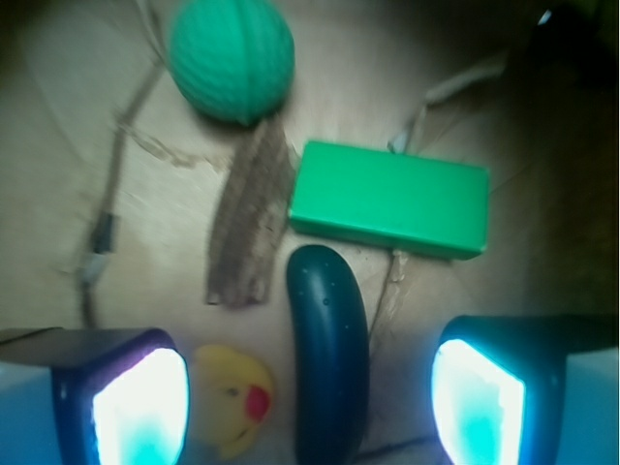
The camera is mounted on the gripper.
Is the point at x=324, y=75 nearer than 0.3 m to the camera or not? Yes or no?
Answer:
Yes.
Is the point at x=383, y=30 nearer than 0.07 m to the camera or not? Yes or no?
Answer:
No.
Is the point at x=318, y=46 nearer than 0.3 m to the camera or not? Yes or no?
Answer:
Yes.
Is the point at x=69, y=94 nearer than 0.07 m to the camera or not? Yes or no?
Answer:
No.
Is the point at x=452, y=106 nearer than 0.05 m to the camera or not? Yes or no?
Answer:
No.
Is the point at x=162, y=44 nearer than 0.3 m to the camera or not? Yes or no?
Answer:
Yes.
